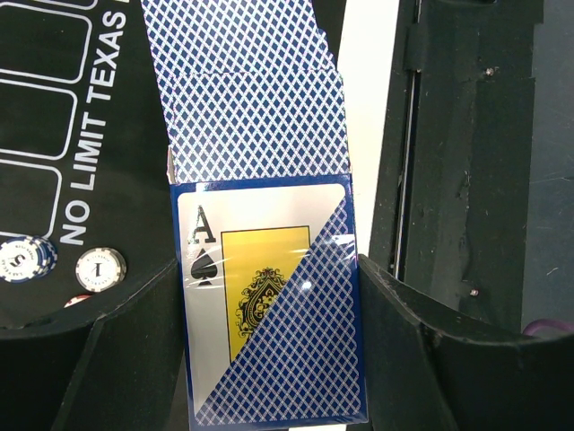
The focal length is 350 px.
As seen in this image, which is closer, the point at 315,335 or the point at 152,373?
the point at 152,373

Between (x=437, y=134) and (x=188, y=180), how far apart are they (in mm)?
332

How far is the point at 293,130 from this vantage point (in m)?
0.129

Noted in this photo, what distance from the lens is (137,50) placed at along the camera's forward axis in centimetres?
35.6

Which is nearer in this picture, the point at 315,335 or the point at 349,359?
the point at 349,359

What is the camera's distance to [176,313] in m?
0.084

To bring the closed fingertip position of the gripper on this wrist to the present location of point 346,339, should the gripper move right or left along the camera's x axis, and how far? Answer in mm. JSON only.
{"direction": "right", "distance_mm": 19}

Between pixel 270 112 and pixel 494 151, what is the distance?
0.348 m

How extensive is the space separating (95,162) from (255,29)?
10.94 inches

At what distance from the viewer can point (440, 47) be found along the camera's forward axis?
38.8 centimetres

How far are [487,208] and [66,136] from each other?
17.32 inches

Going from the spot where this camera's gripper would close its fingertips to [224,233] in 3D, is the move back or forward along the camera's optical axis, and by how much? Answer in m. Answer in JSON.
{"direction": "back", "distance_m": 0.025}

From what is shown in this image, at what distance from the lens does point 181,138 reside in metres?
0.126

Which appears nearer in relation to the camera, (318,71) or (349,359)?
(349,359)

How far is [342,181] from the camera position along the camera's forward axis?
0.129 meters

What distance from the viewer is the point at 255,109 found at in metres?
0.128

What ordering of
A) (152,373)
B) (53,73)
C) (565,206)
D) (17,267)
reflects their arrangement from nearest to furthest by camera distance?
(152,373)
(17,267)
(53,73)
(565,206)

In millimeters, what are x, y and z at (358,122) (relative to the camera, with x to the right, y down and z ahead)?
(78, -103, 373)

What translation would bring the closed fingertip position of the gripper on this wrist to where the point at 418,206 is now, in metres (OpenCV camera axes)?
(0.146, -0.031, 0.224)

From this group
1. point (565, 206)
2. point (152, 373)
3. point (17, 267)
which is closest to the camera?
point (152, 373)

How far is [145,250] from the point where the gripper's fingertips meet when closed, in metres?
0.234

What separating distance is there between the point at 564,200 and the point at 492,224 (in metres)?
0.091

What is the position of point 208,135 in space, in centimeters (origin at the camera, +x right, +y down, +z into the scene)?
(-2.7, -3.0, 12.6)

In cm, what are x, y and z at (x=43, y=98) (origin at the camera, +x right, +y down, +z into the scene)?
(-23.9, -12.0, 34.4)

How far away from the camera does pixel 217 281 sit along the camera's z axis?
12.3 cm

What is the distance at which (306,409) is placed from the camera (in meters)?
0.125

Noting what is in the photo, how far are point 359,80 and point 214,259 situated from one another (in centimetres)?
31.9
